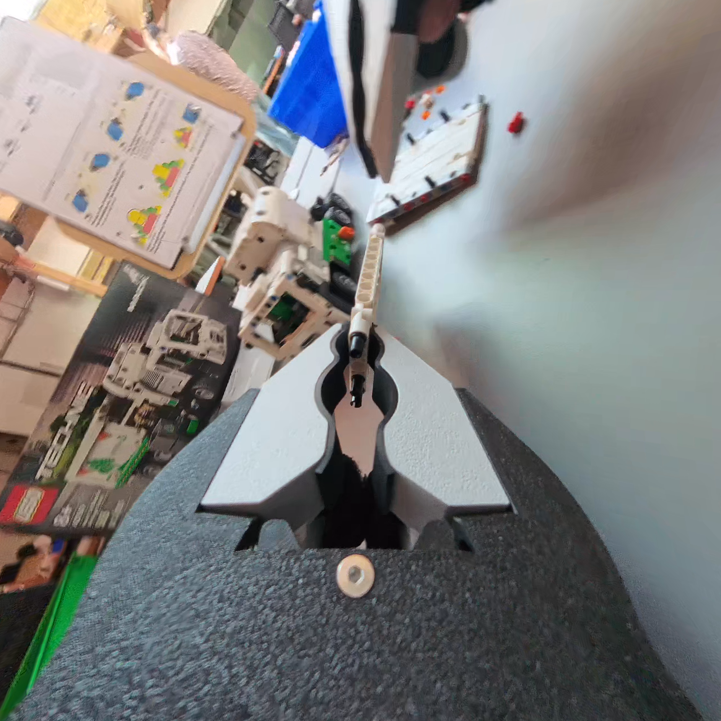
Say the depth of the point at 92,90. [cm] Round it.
That's 51 cm.
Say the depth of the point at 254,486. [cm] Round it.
That's 7 cm.
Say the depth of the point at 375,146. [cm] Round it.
That's 18 cm.
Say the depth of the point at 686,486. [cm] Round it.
That's 9 cm.
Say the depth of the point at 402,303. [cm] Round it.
That's 22 cm.
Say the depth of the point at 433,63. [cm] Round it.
That's 16 cm.
